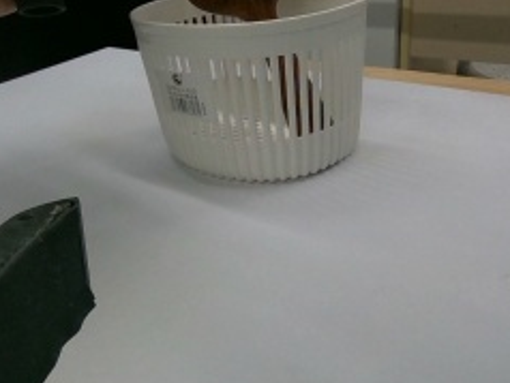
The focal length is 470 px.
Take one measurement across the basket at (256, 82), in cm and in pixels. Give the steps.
Physical size ~ 13.8 cm
Opposite edges: (160, 117), (362, 34)
Size in the image = sqrt((362 - 160)**2 + (117 - 34)**2) = 218 px
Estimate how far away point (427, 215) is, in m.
0.251
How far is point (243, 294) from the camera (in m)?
0.214
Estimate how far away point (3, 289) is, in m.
0.064
